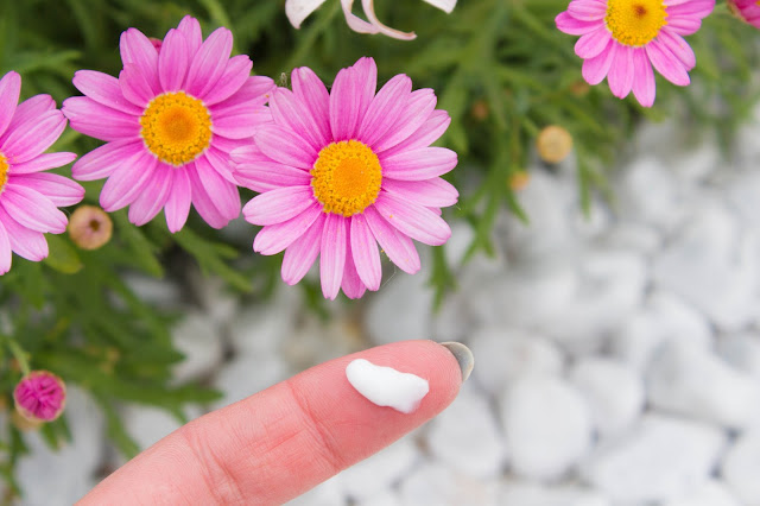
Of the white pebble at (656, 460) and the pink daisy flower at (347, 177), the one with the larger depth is the white pebble.
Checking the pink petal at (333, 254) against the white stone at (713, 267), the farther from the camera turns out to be the white stone.
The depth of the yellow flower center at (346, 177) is 7.1 inches.
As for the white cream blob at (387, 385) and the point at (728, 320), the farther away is the point at (728, 320).
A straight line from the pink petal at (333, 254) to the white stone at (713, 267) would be 7.1 inches long.
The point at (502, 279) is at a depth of 12.9 inches.
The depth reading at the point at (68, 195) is 7.0 inches.
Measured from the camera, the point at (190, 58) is 7.2 inches away.
